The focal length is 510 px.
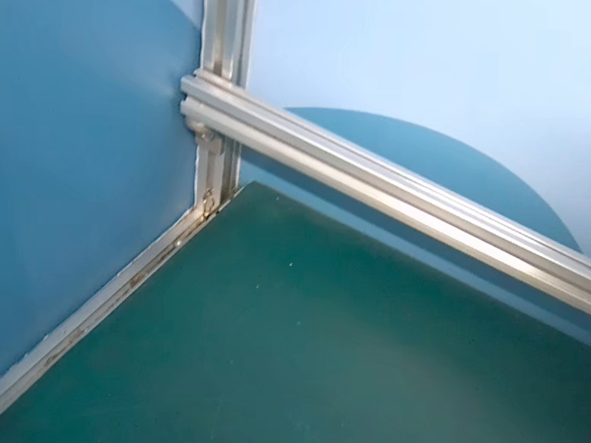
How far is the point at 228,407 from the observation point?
1.121 feet

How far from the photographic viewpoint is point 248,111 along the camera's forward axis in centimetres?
46.8

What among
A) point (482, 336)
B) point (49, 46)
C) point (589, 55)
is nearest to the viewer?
point (49, 46)

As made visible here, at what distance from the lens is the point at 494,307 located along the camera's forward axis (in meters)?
0.48

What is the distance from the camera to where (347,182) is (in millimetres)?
455

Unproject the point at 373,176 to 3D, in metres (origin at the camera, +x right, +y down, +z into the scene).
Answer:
(0.067, -0.030, 0.447)

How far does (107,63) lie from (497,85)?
0.28 metres

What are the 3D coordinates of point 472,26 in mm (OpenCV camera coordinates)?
(132, -127, 409)

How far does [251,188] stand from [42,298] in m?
0.23

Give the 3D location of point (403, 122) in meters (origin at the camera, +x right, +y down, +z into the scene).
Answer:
(0.094, -0.073, 0.463)

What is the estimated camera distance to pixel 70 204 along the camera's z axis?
0.38 metres

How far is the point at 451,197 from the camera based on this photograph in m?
0.44

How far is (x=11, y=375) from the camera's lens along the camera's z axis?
0.35 meters

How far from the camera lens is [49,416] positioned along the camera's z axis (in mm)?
313

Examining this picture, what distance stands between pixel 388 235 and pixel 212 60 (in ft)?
0.68

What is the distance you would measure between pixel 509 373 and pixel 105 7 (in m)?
0.39

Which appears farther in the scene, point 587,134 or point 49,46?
point 587,134

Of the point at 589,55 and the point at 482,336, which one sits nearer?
the point at 589,55

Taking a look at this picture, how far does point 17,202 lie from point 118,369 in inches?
4.45

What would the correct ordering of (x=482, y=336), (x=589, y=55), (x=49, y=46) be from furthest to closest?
(x=482, y=336)
(x=589, y=55)
(x=49, y=46)

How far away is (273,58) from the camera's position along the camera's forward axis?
1.610ft

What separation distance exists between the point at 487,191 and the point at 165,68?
27.9 centimetres

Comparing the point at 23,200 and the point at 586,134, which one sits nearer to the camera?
the point at 23,200
